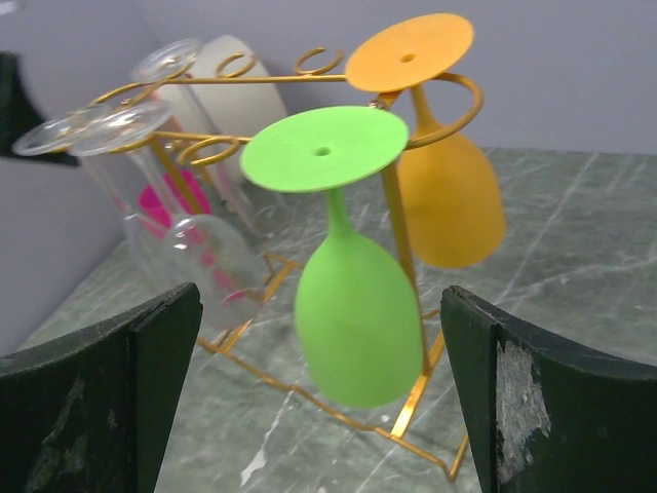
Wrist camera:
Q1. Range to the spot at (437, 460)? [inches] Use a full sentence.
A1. The distance from the camera to the spot at (437, 460) is 15.2 inches.

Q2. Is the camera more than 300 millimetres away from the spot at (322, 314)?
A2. No.

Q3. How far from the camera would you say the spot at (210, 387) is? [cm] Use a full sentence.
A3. The depth of the spot at (210, 387) is 51.4 centimetres.

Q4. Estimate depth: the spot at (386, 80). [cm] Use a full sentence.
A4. From the viewpoint of this photo, the spot at (386, 80) is 22.4 centimetres away.

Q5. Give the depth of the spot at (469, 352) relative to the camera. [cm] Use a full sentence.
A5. The distance from the camera to the spot at (469, 352) is 11.9 centimetres.

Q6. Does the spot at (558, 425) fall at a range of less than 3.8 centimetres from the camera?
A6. No.

